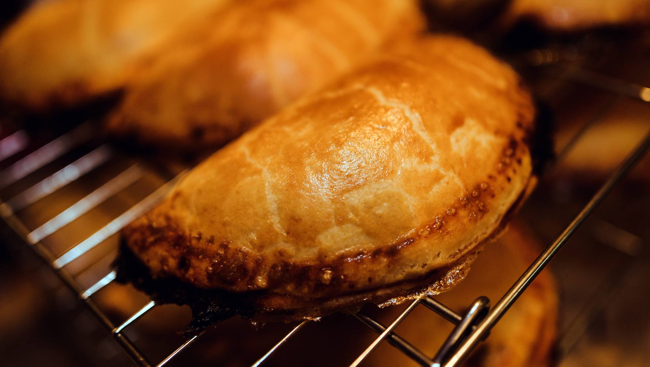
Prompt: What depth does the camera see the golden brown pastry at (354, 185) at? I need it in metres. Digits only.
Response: 0.182

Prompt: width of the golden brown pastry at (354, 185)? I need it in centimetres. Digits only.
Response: 7.3

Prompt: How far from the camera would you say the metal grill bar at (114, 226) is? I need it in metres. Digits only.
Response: 0.259

